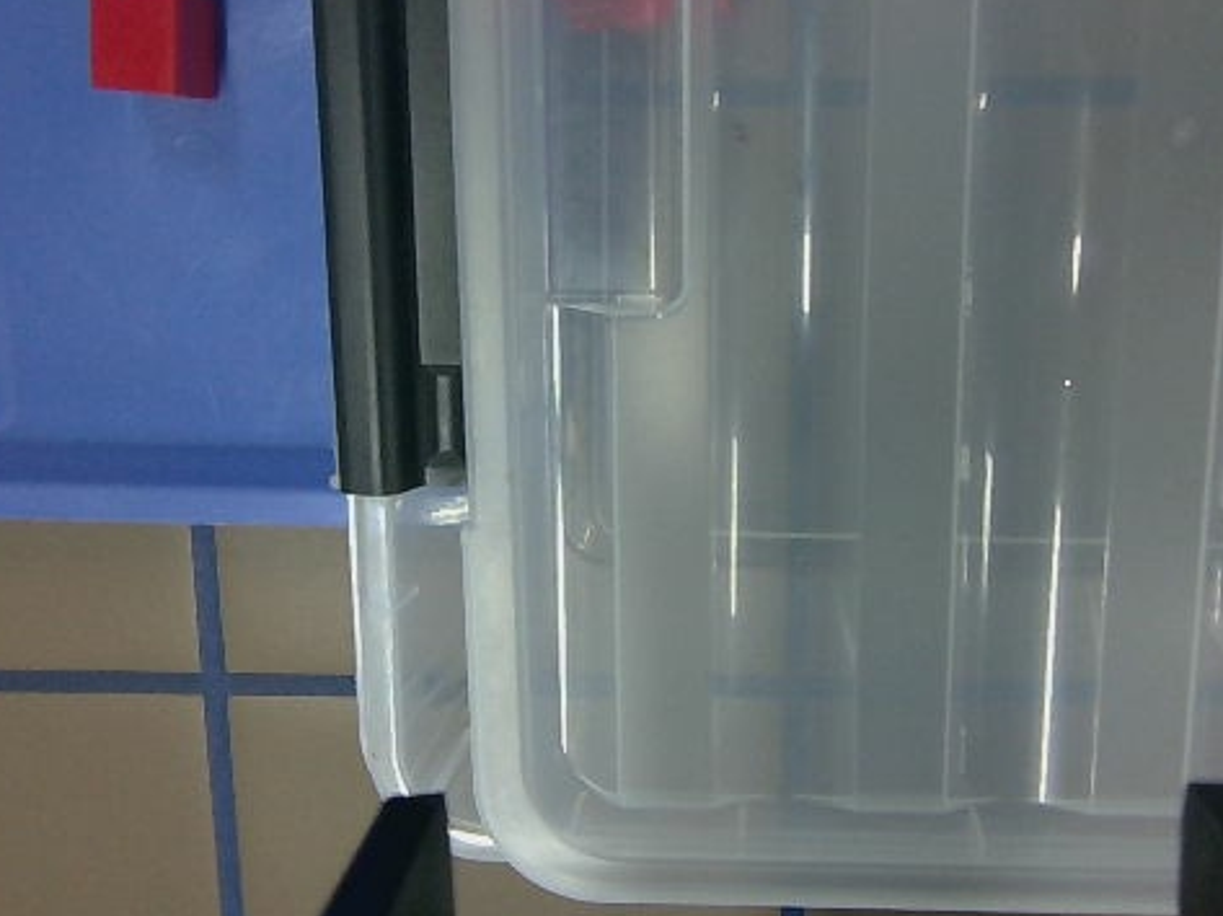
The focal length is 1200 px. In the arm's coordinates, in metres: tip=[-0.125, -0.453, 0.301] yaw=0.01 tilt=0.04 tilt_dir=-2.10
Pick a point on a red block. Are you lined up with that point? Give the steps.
Red block: at (153, 29)
Spot straight below the gripper: (770, 413)
Gap right in the image ≈ -0.212 m
Gap up in the image ≈ 0.146 m
Image right, in the arm's axes = (cos(yaw), sin(yaw)) = (cos(0.01), sin(0.01)) = (1.000, 0.010)
Image up, in the arm's axes = (-sin(yaw), cos(yaw)) = (-0.010, 1.000)
Move = gap right × image right + gap up × image up = -0.212 × (1.000, 0.010) + 0.146 × (-0.010, 1.000) = (-0.213, 0.144) m
Goal = tip + move = (-0.125, -0.453) + (-0.213, 0.144) = (-0.338, -0.309) m
Length of the move = √((-0.213)² + 0.144²) = 0.257 m
Lined up (within 0.02 m)? 0.257 ≥ 0.02, so no
